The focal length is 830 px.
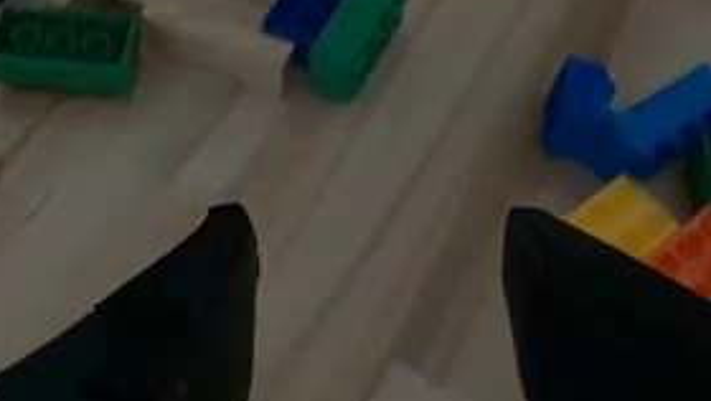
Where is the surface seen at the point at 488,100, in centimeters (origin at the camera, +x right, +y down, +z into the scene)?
(6.3, -4.8, 39.5)

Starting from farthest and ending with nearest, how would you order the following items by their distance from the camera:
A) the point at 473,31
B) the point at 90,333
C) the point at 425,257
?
the point at 473,31 > the point at 425,257 > the point at 90,333

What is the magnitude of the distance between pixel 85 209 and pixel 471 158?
171 mm

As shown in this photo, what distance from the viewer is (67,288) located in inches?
12.88

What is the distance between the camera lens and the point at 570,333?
0.294 ft

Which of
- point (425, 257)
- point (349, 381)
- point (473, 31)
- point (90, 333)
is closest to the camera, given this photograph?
point (90, 333)

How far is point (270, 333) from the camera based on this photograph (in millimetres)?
327

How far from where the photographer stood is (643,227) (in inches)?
13.58

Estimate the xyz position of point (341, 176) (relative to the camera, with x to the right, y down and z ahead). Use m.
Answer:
(-0.007, -0.011, 0.365)

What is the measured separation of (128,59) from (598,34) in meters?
0.237

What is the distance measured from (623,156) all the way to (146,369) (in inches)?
12.69

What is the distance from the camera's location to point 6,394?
0.061 metres

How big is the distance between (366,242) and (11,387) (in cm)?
29.1

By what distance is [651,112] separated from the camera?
0.360 metres

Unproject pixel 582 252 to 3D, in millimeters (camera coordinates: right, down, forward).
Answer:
(25, 6, 93)

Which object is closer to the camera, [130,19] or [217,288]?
[217,288]

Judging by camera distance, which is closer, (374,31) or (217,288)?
(217,288)

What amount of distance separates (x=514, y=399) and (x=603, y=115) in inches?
4.92

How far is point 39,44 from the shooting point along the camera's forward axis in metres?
0.363

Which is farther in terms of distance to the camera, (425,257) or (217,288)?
(425,257)

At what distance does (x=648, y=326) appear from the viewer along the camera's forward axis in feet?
0.249

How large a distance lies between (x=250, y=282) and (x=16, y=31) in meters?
0.314

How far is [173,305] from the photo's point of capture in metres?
0.076
